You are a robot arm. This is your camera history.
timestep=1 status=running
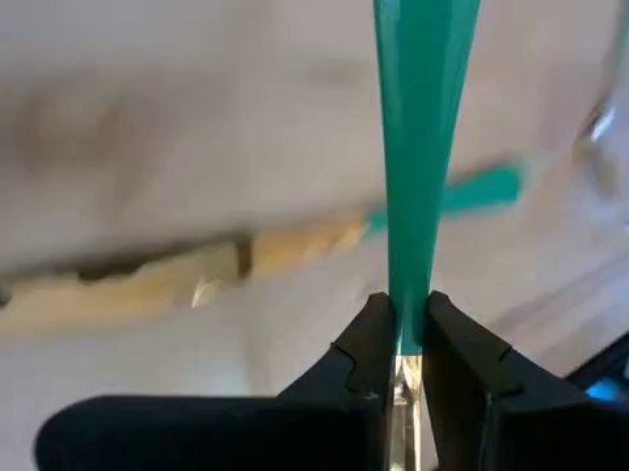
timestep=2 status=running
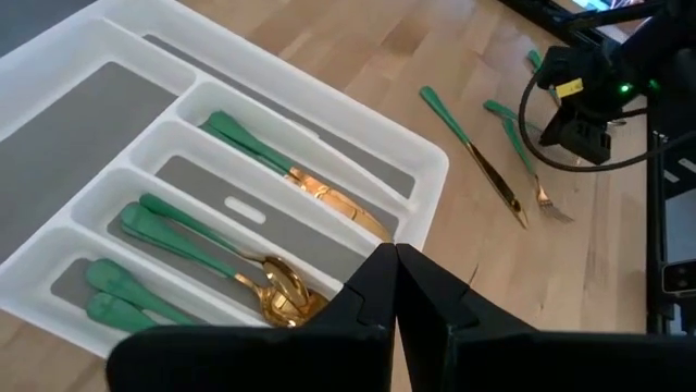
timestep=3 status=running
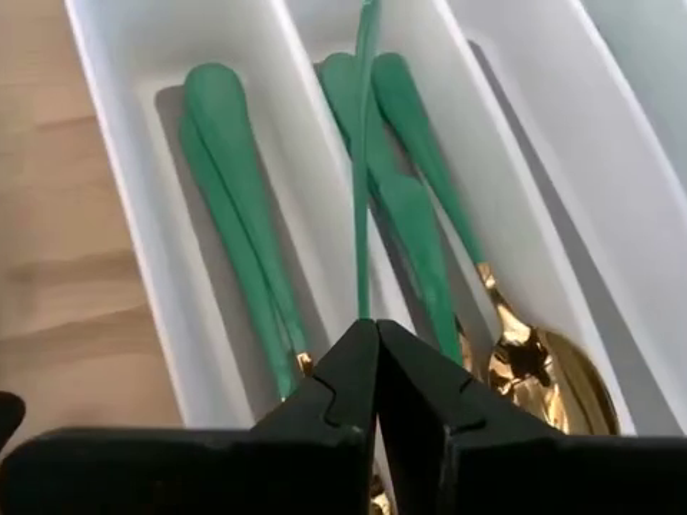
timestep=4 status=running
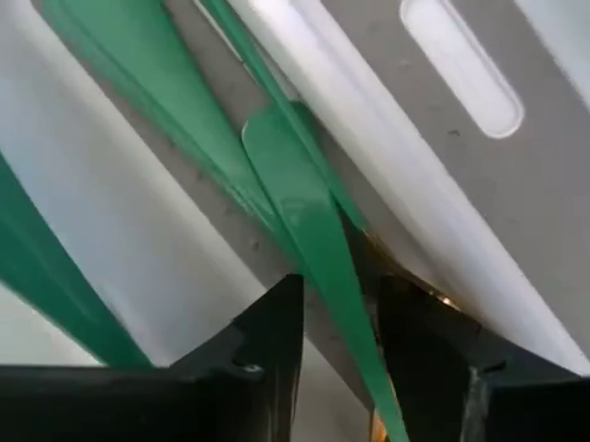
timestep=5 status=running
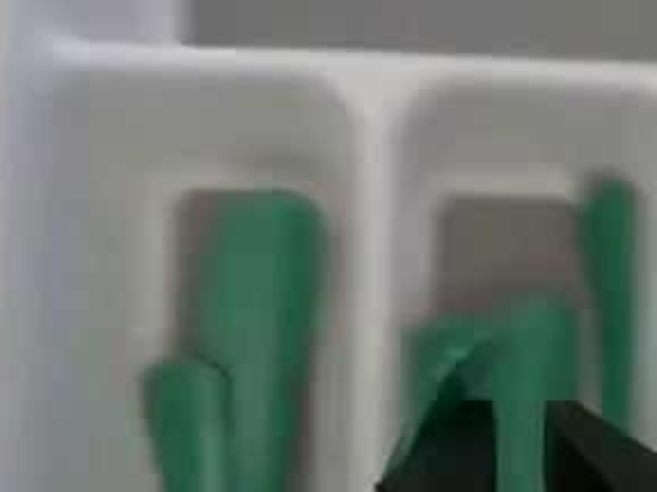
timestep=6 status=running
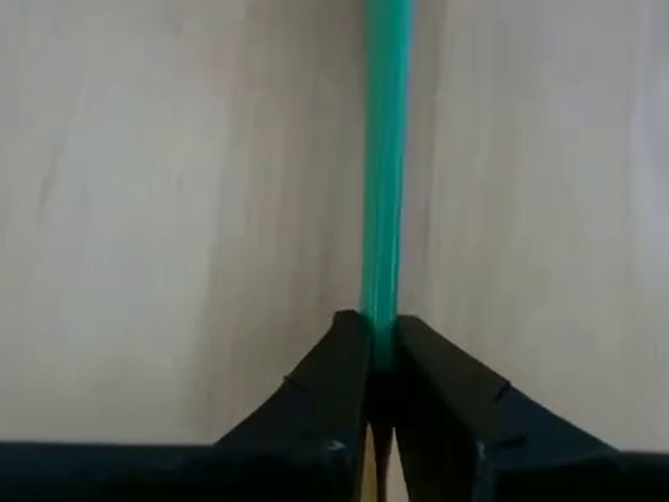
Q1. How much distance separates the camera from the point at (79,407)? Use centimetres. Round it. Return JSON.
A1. {"answer_cm": 11}

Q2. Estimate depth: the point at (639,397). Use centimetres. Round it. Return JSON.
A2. {"answer_cm": 12}

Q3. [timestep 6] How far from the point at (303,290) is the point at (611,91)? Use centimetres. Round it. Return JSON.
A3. {"answer_cm": 9}

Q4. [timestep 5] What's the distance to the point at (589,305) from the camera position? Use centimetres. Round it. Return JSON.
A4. {"answer_cm": 15}

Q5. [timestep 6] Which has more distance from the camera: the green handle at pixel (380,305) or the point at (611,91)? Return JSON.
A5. {"answer": "point at (611,91)"}

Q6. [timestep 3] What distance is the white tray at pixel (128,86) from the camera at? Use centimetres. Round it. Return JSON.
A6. {"answer_cm": 17}

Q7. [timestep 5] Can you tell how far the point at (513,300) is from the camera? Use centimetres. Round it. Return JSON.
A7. {"answer_cm": 16}

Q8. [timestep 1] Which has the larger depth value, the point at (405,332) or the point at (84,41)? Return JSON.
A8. {"answer": "point at (84,41)"}

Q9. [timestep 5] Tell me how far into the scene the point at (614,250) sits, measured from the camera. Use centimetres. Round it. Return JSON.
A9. {"answer_cm": 15}

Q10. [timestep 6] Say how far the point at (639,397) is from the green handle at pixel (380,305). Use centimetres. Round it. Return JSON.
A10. {"answer_cm": 6}

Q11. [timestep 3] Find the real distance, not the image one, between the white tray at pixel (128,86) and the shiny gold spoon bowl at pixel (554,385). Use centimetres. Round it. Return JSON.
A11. {"answer_cm": 18}

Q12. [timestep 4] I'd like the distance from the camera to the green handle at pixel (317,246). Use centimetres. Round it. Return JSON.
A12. {"answer_cm": 10}

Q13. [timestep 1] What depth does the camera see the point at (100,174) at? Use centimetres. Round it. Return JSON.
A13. {"answer_cm": 13}

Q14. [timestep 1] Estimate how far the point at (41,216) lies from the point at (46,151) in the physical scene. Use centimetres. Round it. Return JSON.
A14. {"answer_cm": 2}

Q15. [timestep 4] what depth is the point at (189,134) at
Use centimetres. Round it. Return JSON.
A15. {"answer_cm": 10}

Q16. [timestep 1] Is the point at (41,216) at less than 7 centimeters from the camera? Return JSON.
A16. {"answer": false}

